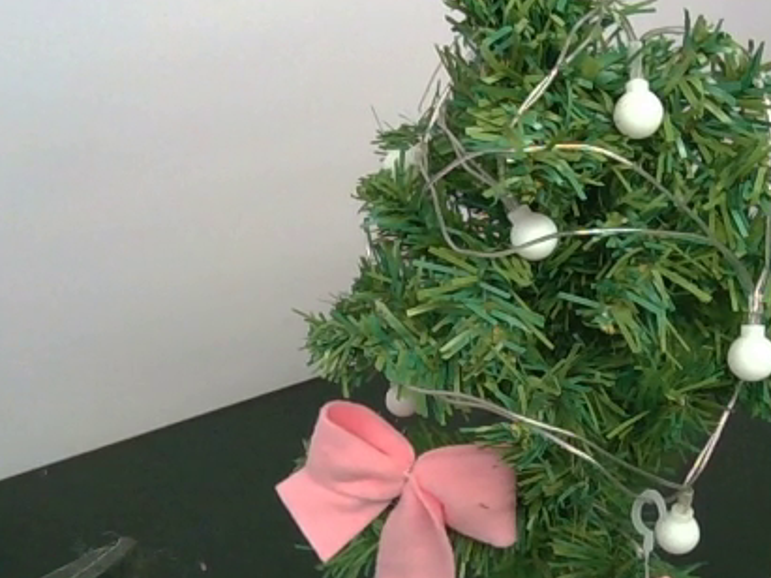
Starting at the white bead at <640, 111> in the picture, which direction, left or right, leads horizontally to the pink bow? left
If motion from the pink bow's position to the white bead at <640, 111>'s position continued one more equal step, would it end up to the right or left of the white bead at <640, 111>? right
